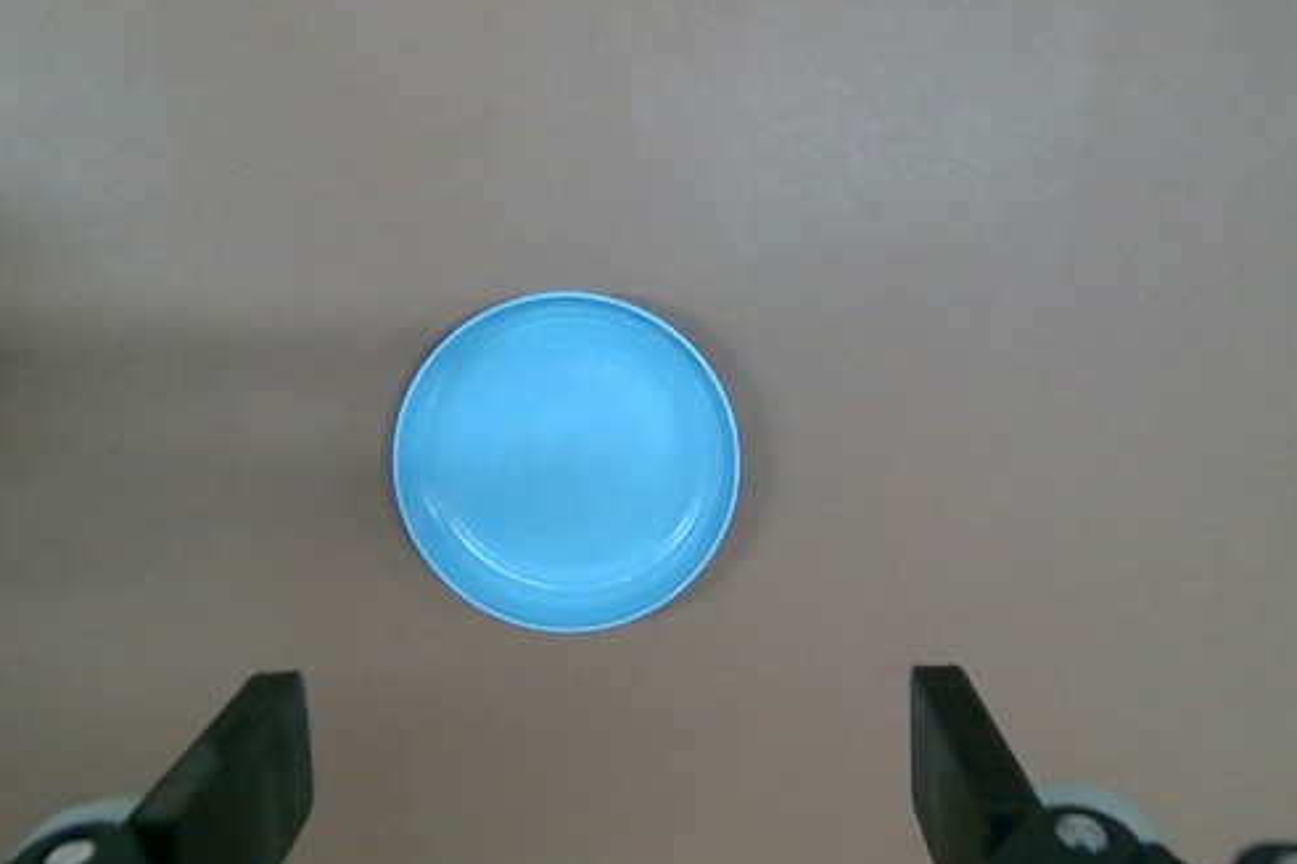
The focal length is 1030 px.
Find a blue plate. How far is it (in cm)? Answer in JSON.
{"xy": [563, 445], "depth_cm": 59.9}
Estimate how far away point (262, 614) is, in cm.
61.6
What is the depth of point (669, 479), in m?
0.599
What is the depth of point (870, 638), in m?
0.615
